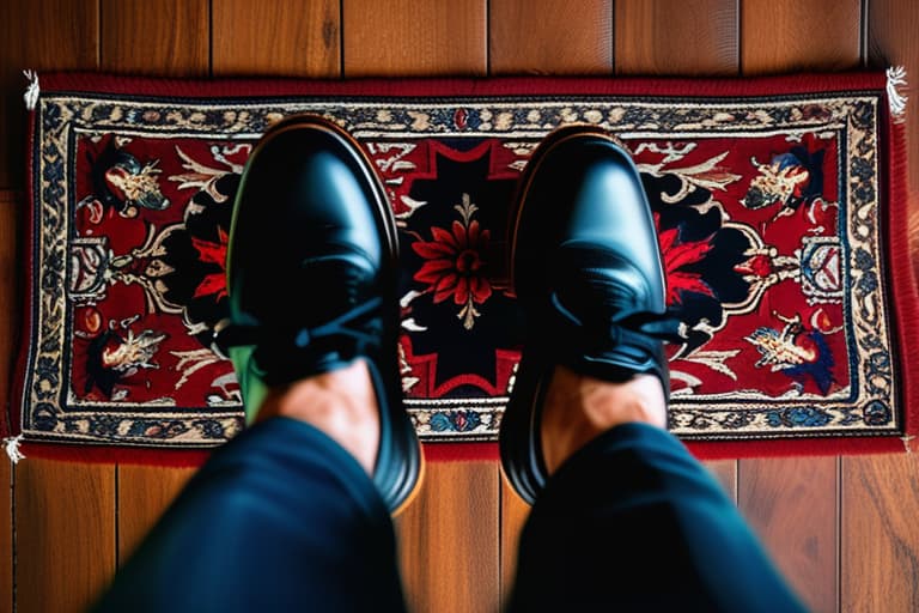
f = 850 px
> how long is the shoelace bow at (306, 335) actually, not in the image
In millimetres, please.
Approximately 112mm.
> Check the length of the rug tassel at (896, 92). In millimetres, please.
Approximately 42mm.
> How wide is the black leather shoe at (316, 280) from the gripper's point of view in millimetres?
Approximately 120mm.
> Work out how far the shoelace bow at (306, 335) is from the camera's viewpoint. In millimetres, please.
Approximately 564mm.
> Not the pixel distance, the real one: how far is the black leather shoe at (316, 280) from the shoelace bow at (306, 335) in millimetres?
Approximately 46mm.
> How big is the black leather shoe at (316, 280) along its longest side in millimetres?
Approximately 285mm.
